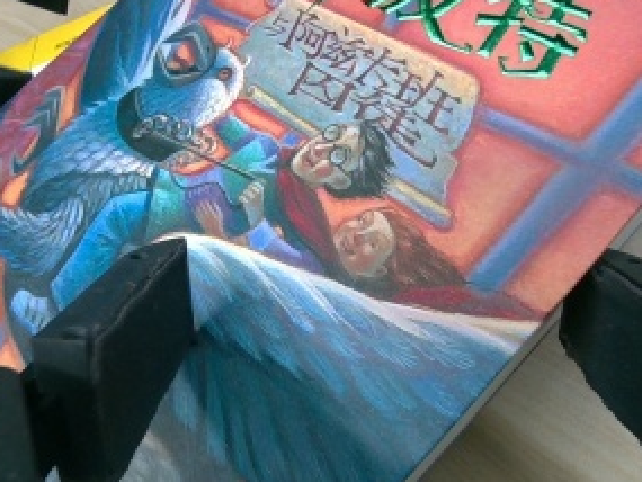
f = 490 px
1. Given the surface at [176, 77] and the red illustrated book at [422, 136], return the one farther from the camera.
The surface at [176, 77] is more distant.
2. dist the surface at [582, 127] to the red illustrated book at [422, 136]?
1.1 in or so.
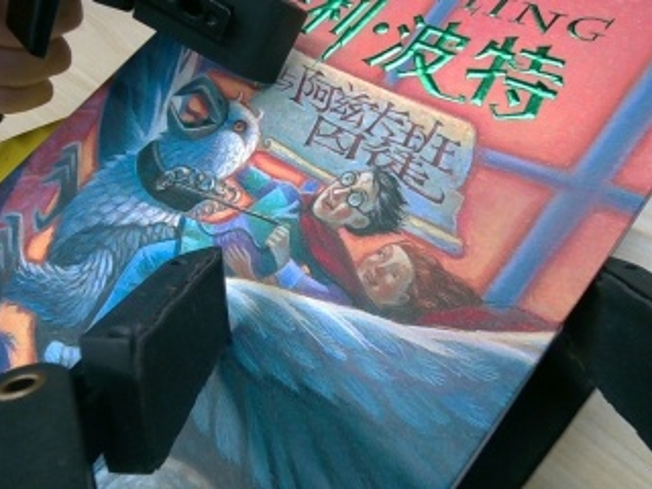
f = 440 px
3. dist the cover at [353, 204] to the surface at [430, 102]?
1.1 in or so.
